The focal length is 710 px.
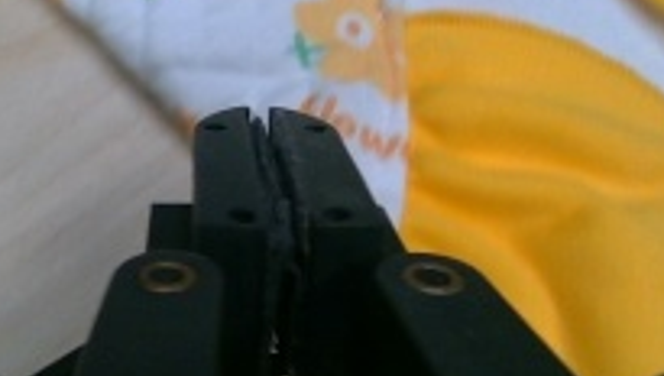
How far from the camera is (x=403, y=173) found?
5.26 inches

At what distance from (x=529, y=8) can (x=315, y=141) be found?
9.8 centimetres

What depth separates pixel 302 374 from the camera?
7.9 centimetres

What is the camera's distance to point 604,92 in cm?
16.3

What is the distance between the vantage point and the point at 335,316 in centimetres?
7.7

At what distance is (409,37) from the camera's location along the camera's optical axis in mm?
156

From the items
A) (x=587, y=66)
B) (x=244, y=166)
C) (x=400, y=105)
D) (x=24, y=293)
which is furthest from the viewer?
(x=587, y=66)

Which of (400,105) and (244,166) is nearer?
(244,166)

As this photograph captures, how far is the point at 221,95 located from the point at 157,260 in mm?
64

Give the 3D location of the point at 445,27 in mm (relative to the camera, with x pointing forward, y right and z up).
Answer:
(161, 24, 36)

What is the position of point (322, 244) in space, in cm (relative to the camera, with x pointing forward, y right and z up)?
(7.6, -0.1, -0.6)

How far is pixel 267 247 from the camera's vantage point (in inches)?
3.04

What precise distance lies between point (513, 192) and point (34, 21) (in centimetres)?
10.3

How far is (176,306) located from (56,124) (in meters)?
0.081

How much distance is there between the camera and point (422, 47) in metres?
0.156

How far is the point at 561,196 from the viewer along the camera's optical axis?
147mm

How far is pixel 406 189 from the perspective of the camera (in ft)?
0.447

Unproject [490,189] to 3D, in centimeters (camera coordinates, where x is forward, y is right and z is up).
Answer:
(14.4, 3.0, 0.0)

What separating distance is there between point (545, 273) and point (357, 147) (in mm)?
43

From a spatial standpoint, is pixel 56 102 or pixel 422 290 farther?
pixel 56 102

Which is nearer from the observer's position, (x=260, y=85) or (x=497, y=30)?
(x=260, y=85)

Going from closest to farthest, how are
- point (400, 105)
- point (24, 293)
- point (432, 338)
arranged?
point (432, 338) < point (24, 293) < point (400, 105)

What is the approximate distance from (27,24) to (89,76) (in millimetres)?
18
